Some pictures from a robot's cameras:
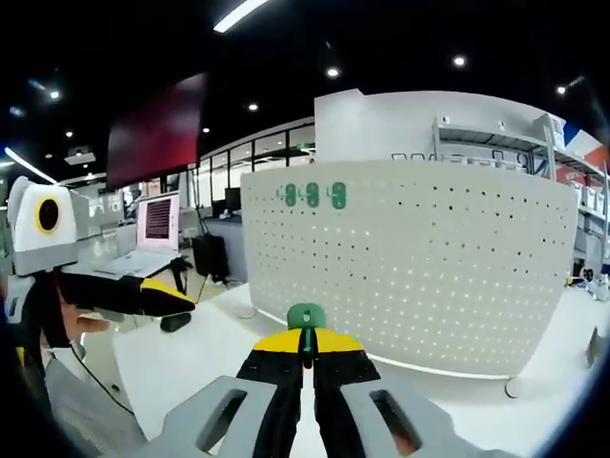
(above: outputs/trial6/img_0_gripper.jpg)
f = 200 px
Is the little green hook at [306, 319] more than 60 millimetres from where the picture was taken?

yep

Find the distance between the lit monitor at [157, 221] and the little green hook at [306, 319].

The distance is about 828 millimetres.

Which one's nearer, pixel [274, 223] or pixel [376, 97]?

That's pixel [274, 223].

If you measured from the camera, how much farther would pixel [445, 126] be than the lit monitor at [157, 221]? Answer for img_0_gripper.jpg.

Pixel [445, 126] is 782 millimetres farther back.

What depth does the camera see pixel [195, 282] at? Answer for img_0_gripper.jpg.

Maybe 2321 millimetres.

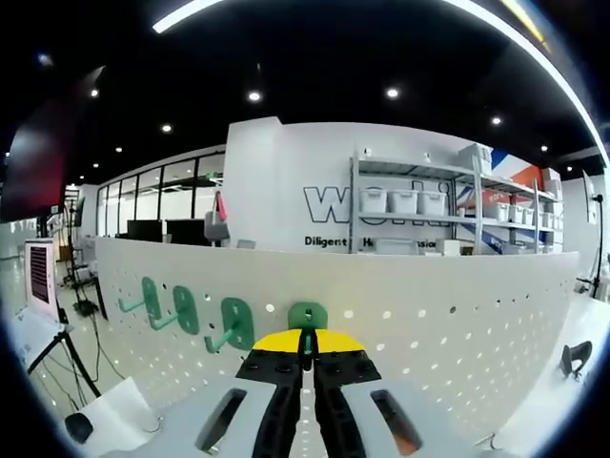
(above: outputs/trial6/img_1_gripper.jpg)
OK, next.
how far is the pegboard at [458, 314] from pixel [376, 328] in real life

They're about 65 millimetres apart.

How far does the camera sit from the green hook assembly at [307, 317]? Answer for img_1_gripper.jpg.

Roughly 119 millimetres from the viewpoint.

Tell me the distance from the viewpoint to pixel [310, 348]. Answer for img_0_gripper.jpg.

I'd say 96 millimetres.

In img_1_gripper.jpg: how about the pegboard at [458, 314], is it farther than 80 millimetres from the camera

yep

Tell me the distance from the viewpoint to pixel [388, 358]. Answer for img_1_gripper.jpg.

117 millimetres from the camera.

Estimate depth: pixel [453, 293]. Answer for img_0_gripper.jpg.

I'd say 244 millimetres.

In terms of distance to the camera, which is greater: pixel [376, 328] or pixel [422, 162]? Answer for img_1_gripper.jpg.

Looks like pixel [422, 162].

